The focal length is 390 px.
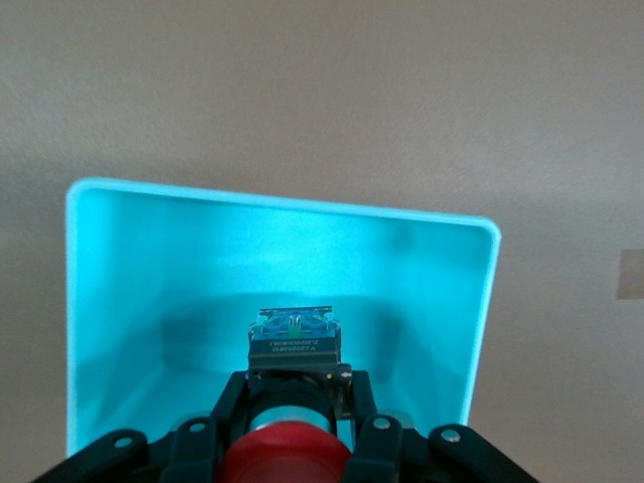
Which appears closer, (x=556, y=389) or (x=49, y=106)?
(x=49, y=106)

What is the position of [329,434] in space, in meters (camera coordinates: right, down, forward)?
(0.001, 0.051, 0.105)

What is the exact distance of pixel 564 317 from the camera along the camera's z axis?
0.723 ft

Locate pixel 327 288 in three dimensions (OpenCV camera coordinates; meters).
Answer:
(0.001, 0.022, 0.205)

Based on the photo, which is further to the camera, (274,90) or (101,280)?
(274,90)

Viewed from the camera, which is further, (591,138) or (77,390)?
(591,138)

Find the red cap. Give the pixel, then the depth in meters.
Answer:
[284, 459], 0.098 meters

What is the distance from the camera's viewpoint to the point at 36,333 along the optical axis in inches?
7.68

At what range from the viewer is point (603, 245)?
21.5 centimetres

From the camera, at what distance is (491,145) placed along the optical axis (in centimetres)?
19.9

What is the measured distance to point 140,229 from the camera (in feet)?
0.56

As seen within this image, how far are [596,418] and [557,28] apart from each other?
0.728 feet

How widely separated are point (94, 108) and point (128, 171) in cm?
3.2

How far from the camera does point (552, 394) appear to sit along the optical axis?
229 mm

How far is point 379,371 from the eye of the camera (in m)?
0.21

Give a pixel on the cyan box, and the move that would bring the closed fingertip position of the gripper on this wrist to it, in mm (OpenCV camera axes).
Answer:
[101, 301], offset (-72, -42, -22)

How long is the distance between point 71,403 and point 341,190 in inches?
5.52

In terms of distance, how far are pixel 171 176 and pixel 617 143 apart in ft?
0.76

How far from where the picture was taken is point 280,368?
13.6 cm
